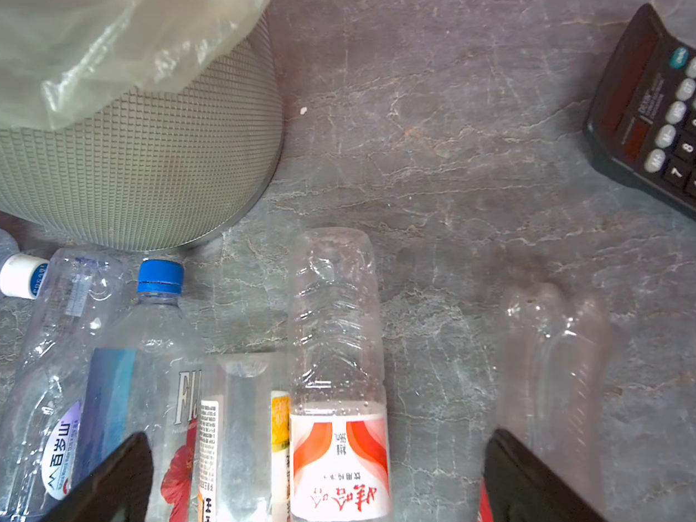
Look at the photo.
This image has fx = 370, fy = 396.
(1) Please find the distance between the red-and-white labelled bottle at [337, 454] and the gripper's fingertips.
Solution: Close to 128 millimetres.
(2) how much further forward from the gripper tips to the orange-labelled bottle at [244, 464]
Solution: Approximately 79 millimetres.
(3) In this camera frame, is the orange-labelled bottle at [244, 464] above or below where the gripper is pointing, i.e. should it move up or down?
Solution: Shift down.
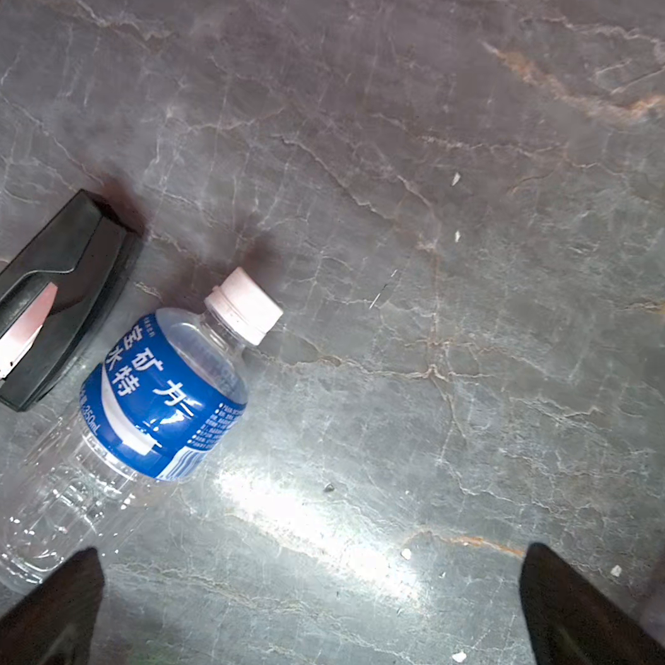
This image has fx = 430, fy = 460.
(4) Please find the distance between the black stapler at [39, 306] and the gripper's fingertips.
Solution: Close to 174 millimetres.
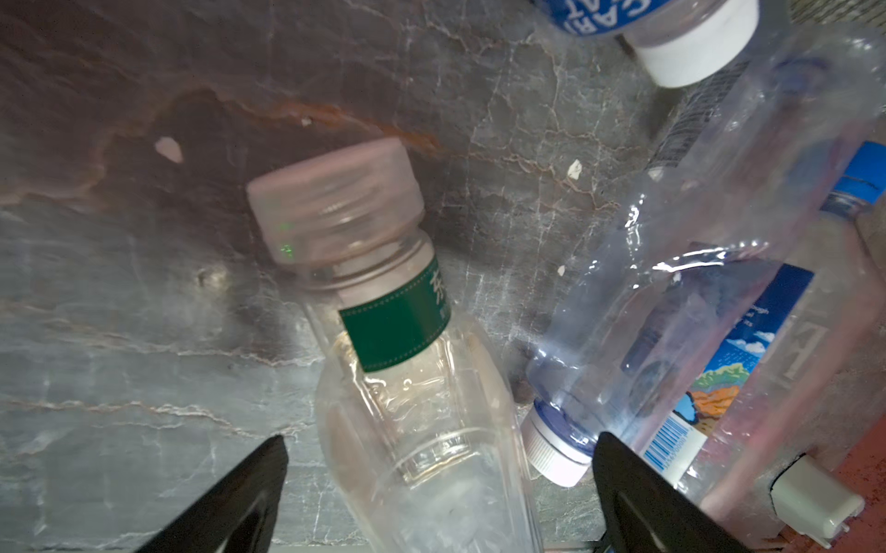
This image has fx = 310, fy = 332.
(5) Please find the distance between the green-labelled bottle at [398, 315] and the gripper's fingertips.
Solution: Close to 47 millimetres.
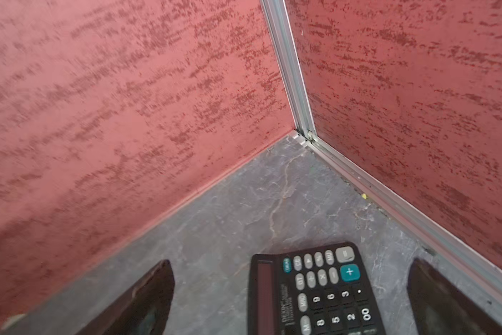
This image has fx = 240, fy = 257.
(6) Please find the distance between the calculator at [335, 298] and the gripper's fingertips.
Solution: Close to 228 millimetres.
